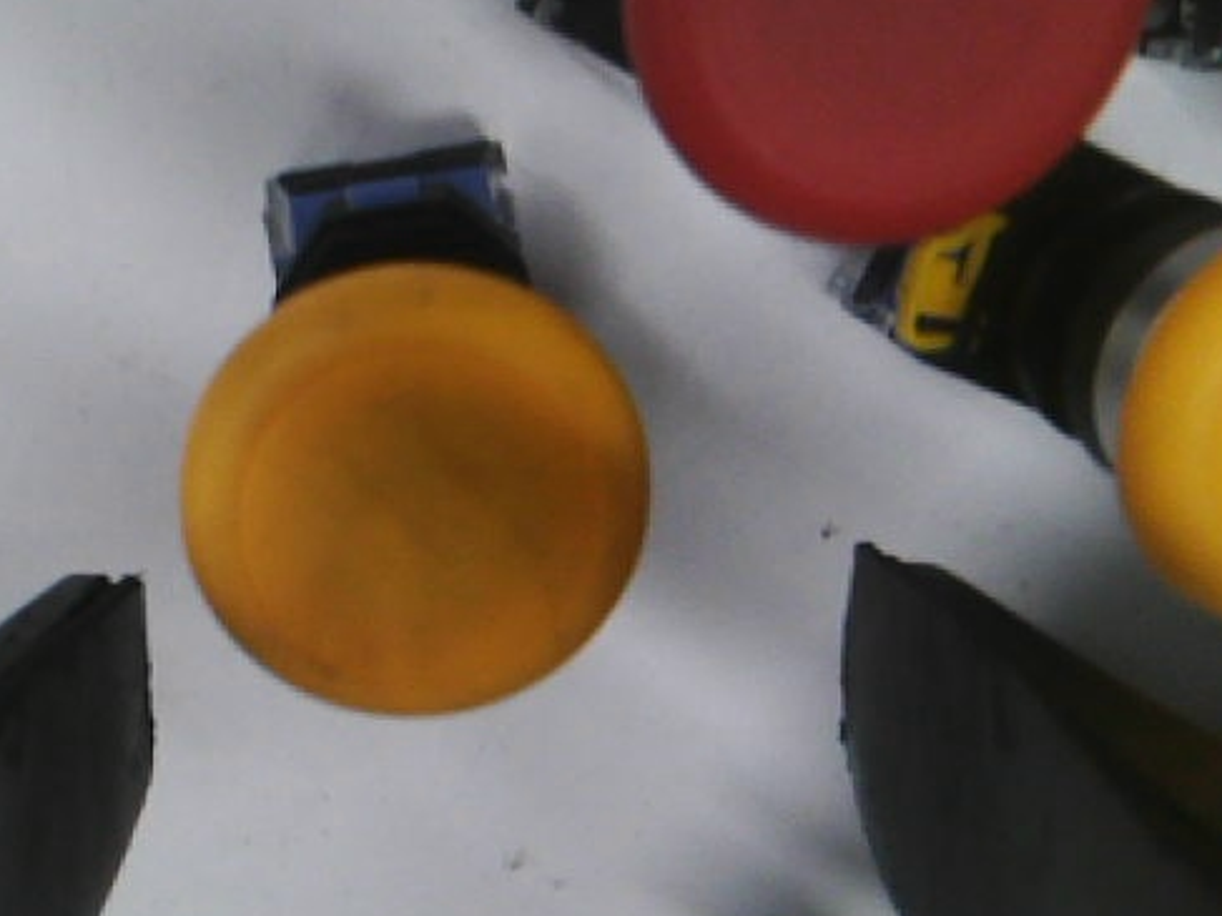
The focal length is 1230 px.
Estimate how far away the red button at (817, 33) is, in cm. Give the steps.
Physical size ≈ 3.7 cm
Endpoints: (626, 33), (1140, 33)
Size in pixels = 1140 - 626 = 514 px
Distance from the camera = focal length · physical size / size in pixels = 1230 · 3.7 / 514 = 8.9 cm
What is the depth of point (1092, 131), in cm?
17.1
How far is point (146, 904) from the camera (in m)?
0.20
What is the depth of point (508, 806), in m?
0.20
